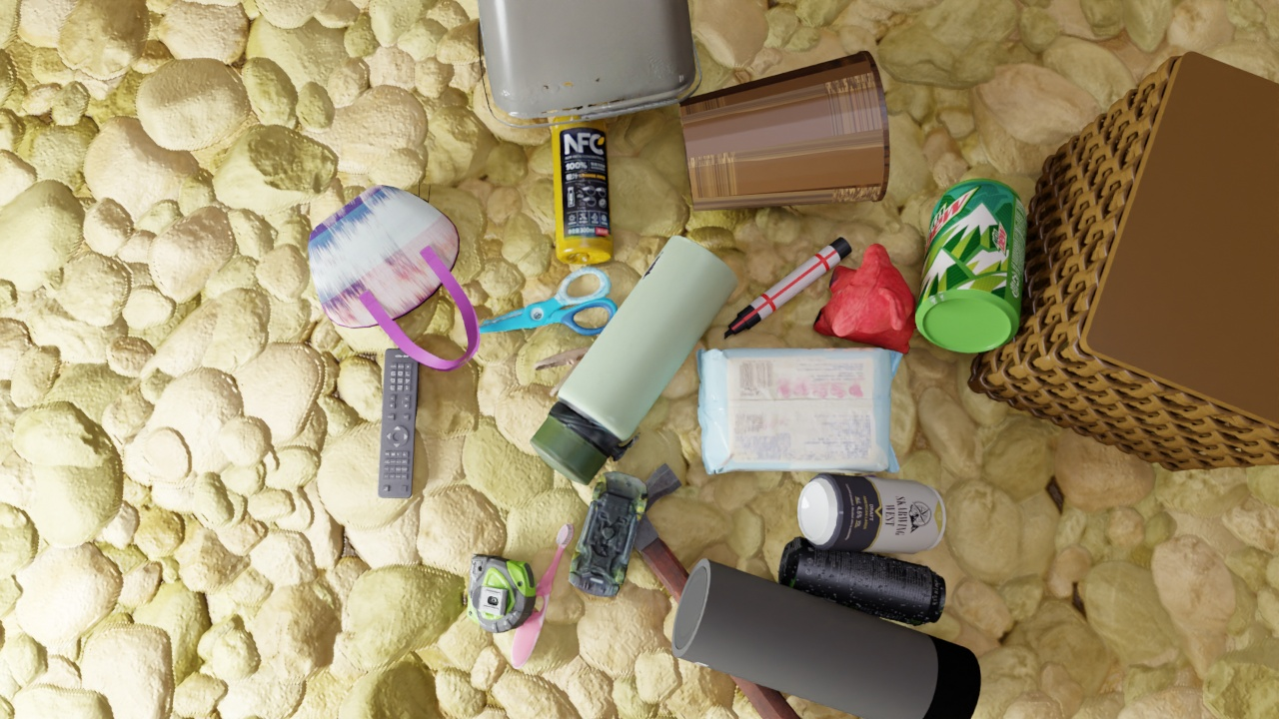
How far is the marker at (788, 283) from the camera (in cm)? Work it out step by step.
Edge pixels: (724, 335), (849, 243)
True span across the view ~ 14.5 cm
Span in the image = sqrt((849 - 724)**2 + (335 - 243)**2) = 155 px
Focal length ~ 920 px
Depth = focal length * true span / span in the image = 920 * 14.5 / 155 = 86.1 cm
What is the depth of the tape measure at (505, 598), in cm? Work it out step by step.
Edge pixels: (497, 556), (497, 633)
True span across the view ~ 6.7 cm
Span in the image = 633 - 556 = 77 px
Depth = focal length * true span / span in the image = 920 * 6.7 / 77 = 80.1 cm
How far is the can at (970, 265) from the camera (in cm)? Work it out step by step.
Edge pixels: (981, 178), (963, 353)
True span across the view ~ 15.4 cm
Span in the image = sqrt((981 - 963)**2 + (353 - 178)**2) = 176 px
Depth = focal length * true span / span in the image = 920 * 15.4 / 176 = 80.5 cm
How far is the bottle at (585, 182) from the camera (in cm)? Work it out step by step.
Edge pixels: (577, 115), (583, 265)
True span across the view ~ 14.0 cm
Span in the image = sqrt((583 - 577)**2 + (265 - 115)**2) = 150 px
Depth = focal length * true span / span in the image = 920 * 14.0 / 150 = 85.9 cm
